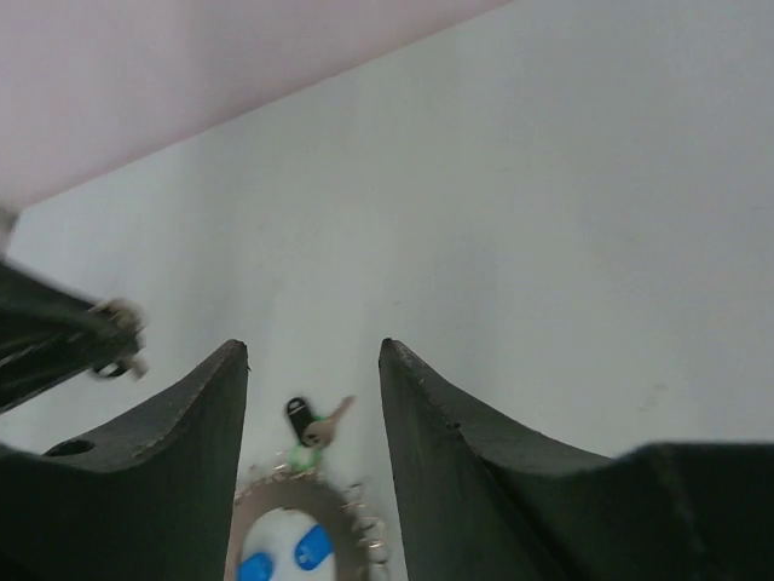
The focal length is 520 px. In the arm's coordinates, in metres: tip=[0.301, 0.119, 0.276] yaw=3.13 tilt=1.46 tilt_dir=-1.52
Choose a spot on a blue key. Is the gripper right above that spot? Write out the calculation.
Blue key: pixel (312, 550)
Spot straight below the gripper: (521, 500)
Error right in the image: about -0.155 m
Error up in the image: about -0.022 m
Image right, in the arm's axes = (cos(yaw), sin(yaw)) = (cos(3.13), sin(3.13)) = (-1.000, 0.012)
Image up, in the arm's axes = (-sin(yaw), cos(yaw)) = (-0.012, -1.000)
Move = error right * image right + error up * image up = -0.155 * (-1.000, 0.012) + (-0.022) * (-0.012, -1.000) = (0.155, 0.020) m
Goal = tip + move = (0.301, 0.119) + (0.155, 0.020) = (0.456, 0.139) m
Length of the move = sqrt(0.155^2 + 0.020^2) = 0.156 m
Lined up (within 0.02 m)? 0.156 >= 0.02, so no
